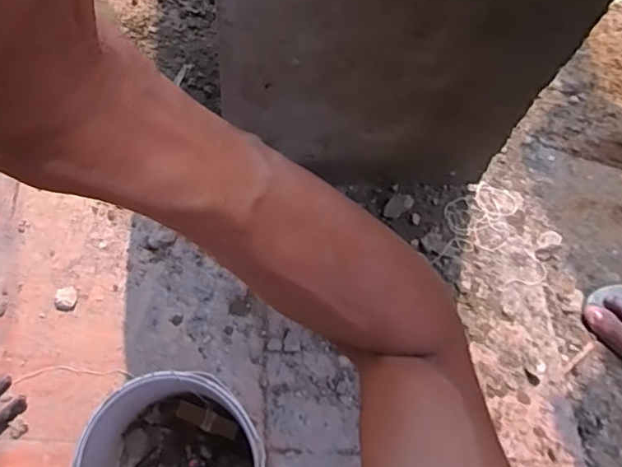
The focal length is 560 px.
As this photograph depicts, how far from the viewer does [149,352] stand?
0.760m

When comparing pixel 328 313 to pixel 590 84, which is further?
pixel 590 84

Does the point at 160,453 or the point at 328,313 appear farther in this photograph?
the point at 160,453

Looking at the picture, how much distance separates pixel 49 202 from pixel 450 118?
23.77 inches

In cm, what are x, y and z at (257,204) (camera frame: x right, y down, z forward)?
(-2.3, -1.2, 22.3)

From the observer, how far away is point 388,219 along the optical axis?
0.884m

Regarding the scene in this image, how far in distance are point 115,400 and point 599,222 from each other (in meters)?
0.776

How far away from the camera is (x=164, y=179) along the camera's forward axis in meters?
0.184

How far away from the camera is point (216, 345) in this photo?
0.778 meters

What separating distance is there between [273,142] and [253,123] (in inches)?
2.19

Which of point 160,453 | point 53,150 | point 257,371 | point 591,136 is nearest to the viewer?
point 53,150

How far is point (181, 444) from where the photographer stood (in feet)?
2.317

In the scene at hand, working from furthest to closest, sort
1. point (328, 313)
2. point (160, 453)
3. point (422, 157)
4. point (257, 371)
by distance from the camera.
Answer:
point (422, 157) → point (257, 371) → point (160, 453) → point (328, 313)

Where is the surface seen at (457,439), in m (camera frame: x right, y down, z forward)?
(0.063, 0.092, 0.277)

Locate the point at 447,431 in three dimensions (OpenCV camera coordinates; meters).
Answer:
(0.059, 0.089, 0.279)

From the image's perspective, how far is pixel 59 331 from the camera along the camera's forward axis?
75.3cm

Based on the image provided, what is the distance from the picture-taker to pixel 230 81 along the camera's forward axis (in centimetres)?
64.1

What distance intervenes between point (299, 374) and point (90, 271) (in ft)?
1.102

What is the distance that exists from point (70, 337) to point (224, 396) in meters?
0.311

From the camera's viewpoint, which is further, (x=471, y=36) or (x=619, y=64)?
(x=619, y=64)

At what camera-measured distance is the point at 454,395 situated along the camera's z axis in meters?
0.297

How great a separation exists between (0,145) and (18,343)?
71.7 cm

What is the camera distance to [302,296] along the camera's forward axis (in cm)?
27.9
